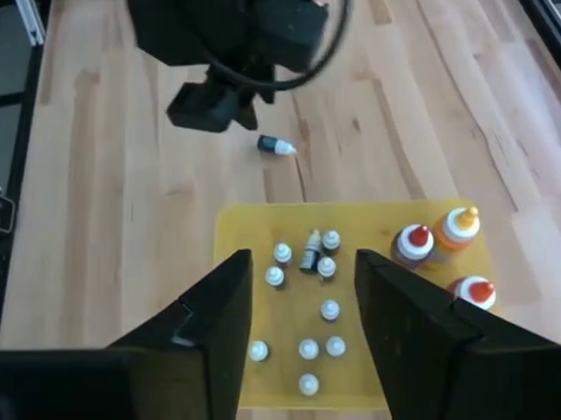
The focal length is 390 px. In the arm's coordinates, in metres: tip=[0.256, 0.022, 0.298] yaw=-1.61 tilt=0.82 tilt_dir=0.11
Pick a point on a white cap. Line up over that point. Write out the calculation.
White cap: at (309, 382)
Where the gripper would land: (332, 352)
Gap right in the image ≈ -0.021 m
Gap up in the image ≈ -0.025 m
Image right, in the arm's axes = (cos(yaw), sin(yaw)) = (cos(-1.61), sin(-1.61)) = (-0.039, -0.999)
Image up, in the arm's axes = (-sin(yaw), cos(yaw)) = (0.999, -0.039)
Move = gap right × image right + gap up × image up = -0.021 × (-0.039, -0.999) + (-0.025) × (0.999, -0.039) = (-0.024, 0.022) m
Goal = tip + move = (0.256, 0.022) + (-0.024, 0.022) = (0.232, 0.044) m
Distance to move = √((-0.024)² + 0.022²) = 0.033 m
Already lined up (within 0.02 m)? 0.033 ≥ 0.02, so no
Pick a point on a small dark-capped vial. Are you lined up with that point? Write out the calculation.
Small dark-capped vial: at (313, 252)
Where the gripper would land: (332, 352)
Gap right in the image ≈ -0.015 m
Gap up in the image ≈ 0.101 m
Image right, in the arm's axes = (cos(yaw), sin(yaw)) = (cos(-1.61), sin(-1.61)) = (-0.039, -0.999)
Image up, in the arm's axes = (-sin(yaw), cos(yaw)) = (0.999, -0.039)
Move = gap right × image right + gap up × image up = -0.015 × (-0.039, -0.999) + 0.101 × (0.999, -0.039) = (0.101, 0.011) m
Goal = tip + move = (0.256, 0.022) + (0.101, 0.011) = (0.357, 0.033) m
Distance to move = √(0.101² + 0.011²) = 0.102 m
Lined up (within 0.02 m)? 0.102 ≥ 0.02, so no
